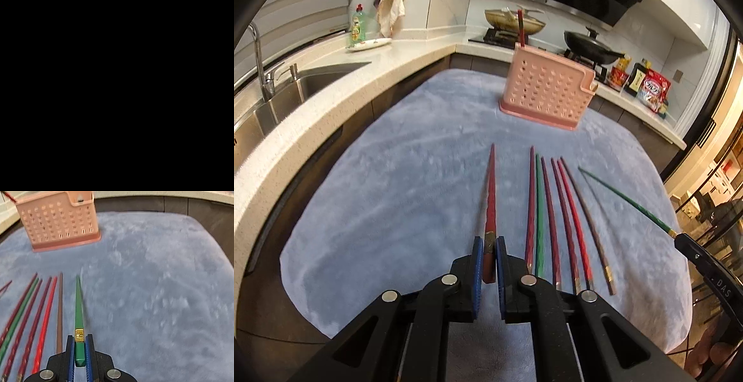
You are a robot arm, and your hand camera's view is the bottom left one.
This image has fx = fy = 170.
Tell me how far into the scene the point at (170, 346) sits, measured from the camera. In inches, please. The z-distance from the camera to the point at (170, 346) is 8.1in.
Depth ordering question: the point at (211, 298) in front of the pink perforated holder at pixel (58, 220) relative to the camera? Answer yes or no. yes
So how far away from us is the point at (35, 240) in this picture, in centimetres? The point at (35, 240) has a depth from the camera of 39.5cm.
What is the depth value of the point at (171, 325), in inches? From the viewpoint of this photo, the point at (171, 325) is 9.0in away.
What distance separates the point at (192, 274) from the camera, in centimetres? The z-distance from the camera to the point at (192, 274) is 30.5cm.
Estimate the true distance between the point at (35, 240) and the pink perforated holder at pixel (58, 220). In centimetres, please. The distance separating the point at (35, 240) and the pink perforated holder at pixel (58, 220) is roughly 8.5cm.
